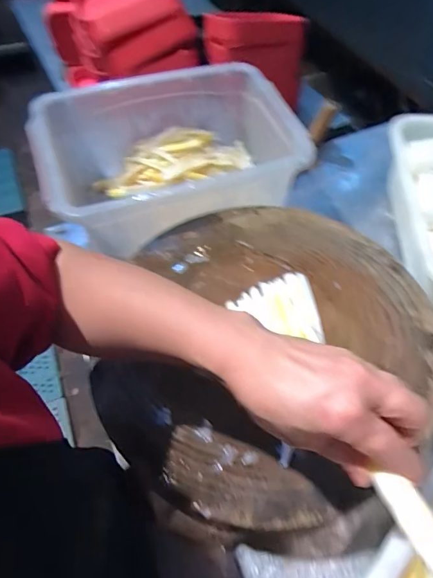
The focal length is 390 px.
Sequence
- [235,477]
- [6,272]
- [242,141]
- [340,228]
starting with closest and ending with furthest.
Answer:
[6,272] → [235,477] → [340,228] → [242,141]

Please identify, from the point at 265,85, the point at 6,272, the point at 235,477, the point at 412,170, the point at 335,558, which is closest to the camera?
the point at 6,272

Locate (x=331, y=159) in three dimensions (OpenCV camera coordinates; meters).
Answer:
(0.247, -0.275, 0.825)

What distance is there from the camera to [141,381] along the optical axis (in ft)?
1.385

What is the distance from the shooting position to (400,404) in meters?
0.229

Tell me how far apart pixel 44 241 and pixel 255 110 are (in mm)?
524

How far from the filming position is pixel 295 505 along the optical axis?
0.348 metres

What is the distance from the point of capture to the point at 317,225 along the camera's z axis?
0.548 meters

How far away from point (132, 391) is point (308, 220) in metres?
0.332

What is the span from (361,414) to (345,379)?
0.84 inches

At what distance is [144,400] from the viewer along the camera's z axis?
0.408 metres

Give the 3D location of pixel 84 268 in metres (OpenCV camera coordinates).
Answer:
(-0.101, -0.016, 0.314)

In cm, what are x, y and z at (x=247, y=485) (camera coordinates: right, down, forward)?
(3.0, 18.4, 36.3)

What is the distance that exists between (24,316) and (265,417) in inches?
7.22

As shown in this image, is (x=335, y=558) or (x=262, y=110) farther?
(x=262, y=110)

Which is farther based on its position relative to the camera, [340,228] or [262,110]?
[262,110]

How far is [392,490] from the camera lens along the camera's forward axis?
227 millimetres

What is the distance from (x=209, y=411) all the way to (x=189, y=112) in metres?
0.542

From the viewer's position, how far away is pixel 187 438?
0.390 metres

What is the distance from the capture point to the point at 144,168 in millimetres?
700

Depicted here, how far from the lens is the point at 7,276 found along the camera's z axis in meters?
0.274

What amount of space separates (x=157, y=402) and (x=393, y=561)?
25.5 centimetres

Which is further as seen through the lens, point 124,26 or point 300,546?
point 124,26
